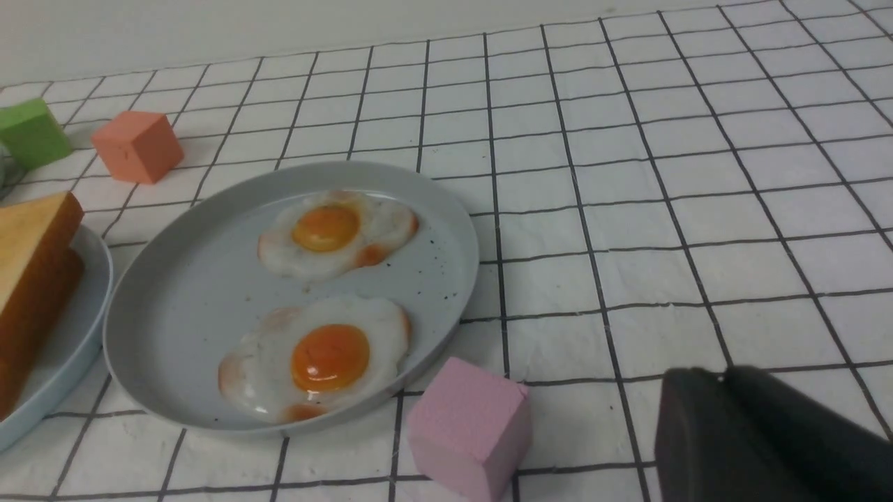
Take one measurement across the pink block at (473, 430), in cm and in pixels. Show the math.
Real size ≈ 4.8 cm
Edges: (418, 400), (523, 458)
Size in the image = sqrt((523 - 418)^2 + (458 - 400)^2) = 120 px
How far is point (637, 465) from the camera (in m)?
0.244
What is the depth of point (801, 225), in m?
0.326
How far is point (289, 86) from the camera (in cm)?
51.7
